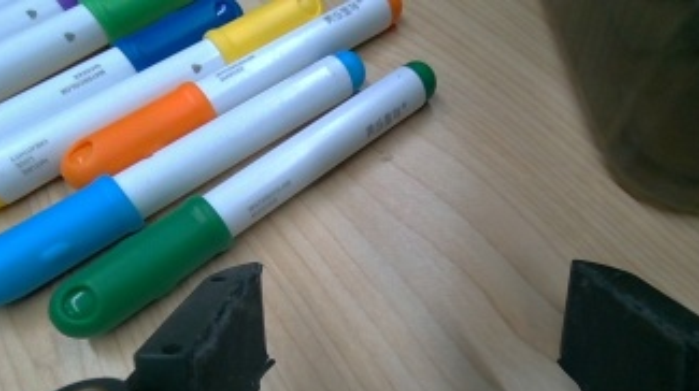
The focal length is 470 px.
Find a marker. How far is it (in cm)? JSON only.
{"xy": [147, 263], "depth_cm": 12.2}
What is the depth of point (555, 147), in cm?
16.0
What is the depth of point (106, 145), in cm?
13.9
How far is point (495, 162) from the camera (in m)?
0.156
